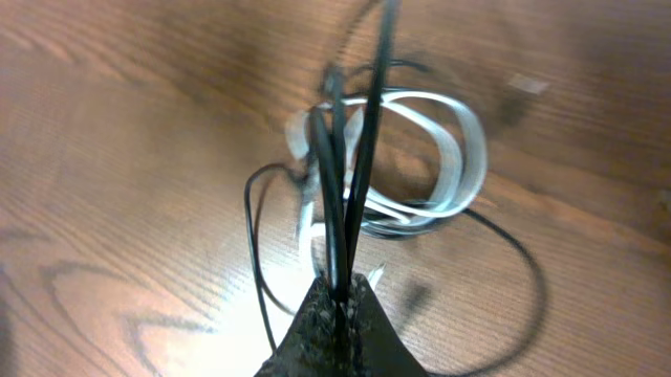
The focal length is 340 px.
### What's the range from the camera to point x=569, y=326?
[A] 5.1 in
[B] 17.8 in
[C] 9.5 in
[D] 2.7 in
C

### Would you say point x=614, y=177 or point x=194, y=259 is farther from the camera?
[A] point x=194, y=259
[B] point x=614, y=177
A

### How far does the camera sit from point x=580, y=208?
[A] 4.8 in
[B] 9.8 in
B

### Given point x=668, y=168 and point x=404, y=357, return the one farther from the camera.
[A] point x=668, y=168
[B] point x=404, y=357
A

